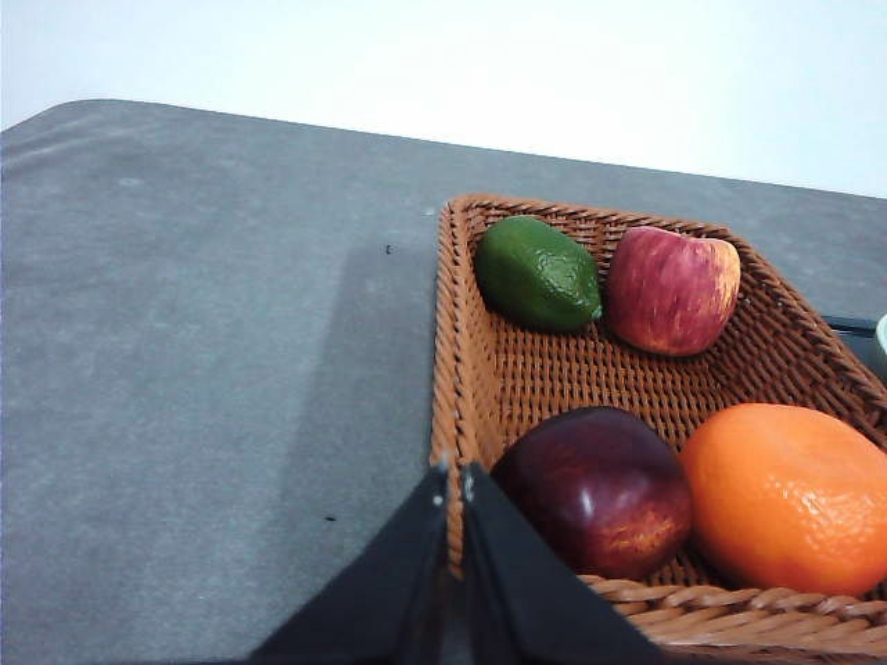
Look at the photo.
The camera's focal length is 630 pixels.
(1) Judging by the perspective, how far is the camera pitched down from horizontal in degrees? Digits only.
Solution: 33
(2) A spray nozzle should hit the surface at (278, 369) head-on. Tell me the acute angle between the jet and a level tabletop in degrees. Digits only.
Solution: 90
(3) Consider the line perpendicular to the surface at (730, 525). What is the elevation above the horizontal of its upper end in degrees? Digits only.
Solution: 13
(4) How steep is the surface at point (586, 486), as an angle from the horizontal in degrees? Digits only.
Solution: 29
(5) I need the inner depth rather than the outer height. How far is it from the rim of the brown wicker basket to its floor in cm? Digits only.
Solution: 5.6
